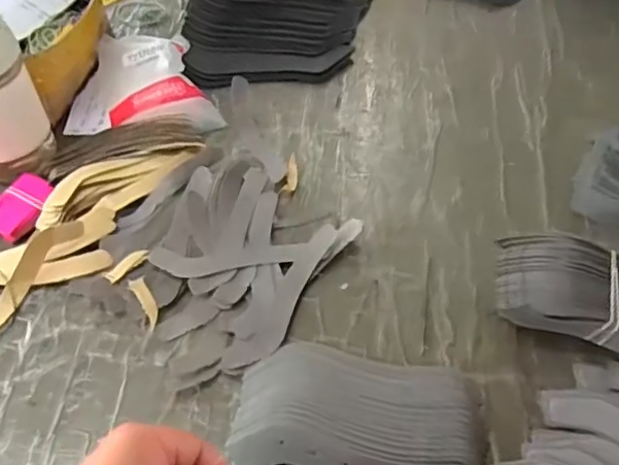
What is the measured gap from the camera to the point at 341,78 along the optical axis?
2.303 ft

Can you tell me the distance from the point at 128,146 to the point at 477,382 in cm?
38.5

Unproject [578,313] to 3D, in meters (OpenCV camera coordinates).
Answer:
(0.193, 0.059, 0.450)

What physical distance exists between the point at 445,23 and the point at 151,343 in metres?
0.533

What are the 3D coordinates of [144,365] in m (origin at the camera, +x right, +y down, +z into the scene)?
(-0.130, 0.105, 0.477)

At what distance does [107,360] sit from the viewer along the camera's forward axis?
48.1 centimetres

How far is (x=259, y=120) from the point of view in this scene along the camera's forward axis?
0.652 metres

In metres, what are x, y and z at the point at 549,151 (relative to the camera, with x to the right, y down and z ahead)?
(0.240, -0.081, 0.631)

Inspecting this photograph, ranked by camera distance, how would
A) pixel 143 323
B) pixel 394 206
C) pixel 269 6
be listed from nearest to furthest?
pixel 143 323, pixel 394 206, pixel 269 6

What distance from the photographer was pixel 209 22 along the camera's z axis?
0.724 metres

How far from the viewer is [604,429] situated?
0.424 m

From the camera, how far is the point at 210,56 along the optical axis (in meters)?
0.705

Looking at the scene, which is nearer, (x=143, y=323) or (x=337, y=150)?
(x=143, y=323)

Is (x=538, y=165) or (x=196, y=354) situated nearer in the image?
(x=196, y=354)

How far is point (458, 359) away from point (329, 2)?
0.483 meters

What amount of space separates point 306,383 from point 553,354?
193 mm

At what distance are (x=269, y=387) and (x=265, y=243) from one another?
0.457ft

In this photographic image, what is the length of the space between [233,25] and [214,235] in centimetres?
30.5

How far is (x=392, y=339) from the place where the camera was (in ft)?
1.614

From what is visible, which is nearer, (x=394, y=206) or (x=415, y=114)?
(x=394, y=206)

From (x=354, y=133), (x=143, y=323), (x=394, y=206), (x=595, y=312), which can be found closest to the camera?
(x=595, y=312)

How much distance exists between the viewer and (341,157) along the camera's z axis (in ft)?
2.058

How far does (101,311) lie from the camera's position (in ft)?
1.654
